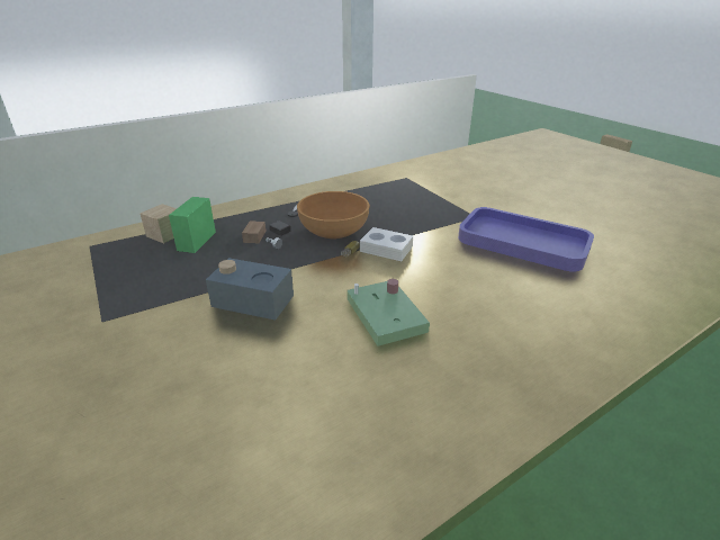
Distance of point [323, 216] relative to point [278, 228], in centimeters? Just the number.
10
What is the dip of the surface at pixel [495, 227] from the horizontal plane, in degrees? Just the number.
0
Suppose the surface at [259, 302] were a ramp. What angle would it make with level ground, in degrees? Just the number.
90
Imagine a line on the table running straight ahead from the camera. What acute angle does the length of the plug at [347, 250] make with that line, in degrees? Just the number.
30
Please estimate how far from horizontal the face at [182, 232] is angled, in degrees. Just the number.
90
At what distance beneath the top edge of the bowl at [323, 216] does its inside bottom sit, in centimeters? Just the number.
5
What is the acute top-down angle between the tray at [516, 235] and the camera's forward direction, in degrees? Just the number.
59
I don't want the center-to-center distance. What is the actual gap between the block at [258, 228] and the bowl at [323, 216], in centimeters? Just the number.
7
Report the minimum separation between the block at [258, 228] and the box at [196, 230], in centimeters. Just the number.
6
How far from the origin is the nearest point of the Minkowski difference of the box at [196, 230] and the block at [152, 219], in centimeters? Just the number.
2
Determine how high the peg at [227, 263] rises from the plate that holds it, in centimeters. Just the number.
1
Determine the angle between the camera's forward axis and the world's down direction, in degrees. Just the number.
58
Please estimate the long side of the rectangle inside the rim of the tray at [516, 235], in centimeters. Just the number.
20
